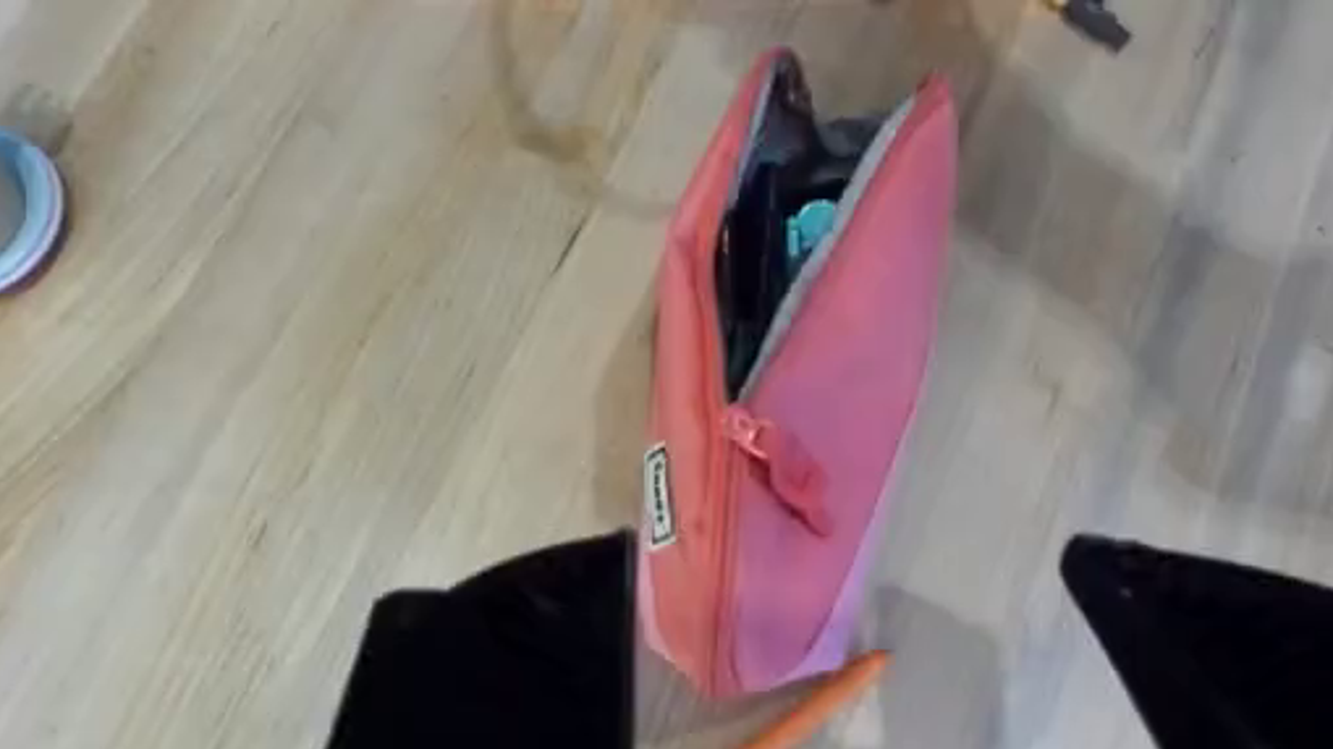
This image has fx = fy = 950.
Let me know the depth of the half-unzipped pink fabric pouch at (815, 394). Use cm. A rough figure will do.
31
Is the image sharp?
No, it looks soft and somewhat blurry.
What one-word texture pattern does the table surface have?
Woodgrain
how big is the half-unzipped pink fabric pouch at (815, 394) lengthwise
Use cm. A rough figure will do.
23
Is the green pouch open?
The open pouch is pink, not green.
